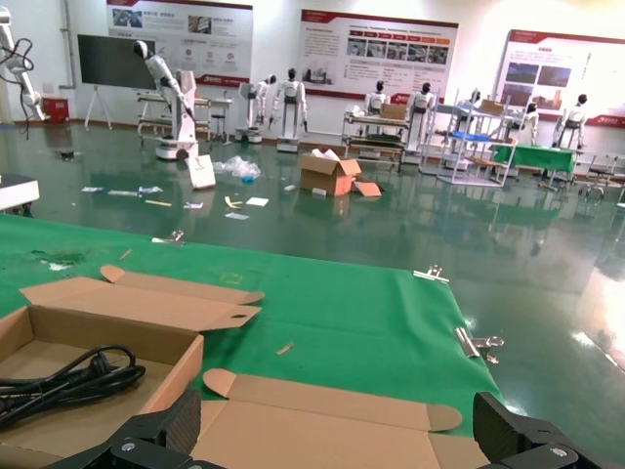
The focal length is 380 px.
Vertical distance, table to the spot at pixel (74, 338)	15mm
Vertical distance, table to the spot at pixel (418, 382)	0mm
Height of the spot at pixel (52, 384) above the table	30mm
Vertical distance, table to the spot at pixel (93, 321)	46mm
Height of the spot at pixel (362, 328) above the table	0mm
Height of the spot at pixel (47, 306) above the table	52mm
